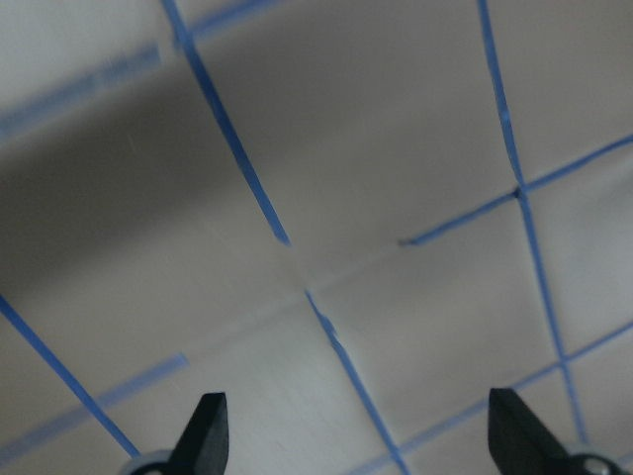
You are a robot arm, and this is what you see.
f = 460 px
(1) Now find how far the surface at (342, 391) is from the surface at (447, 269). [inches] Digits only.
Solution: 6.9
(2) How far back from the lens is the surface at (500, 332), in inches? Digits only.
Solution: 20.8
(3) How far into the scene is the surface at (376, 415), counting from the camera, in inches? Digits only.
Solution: 20.9
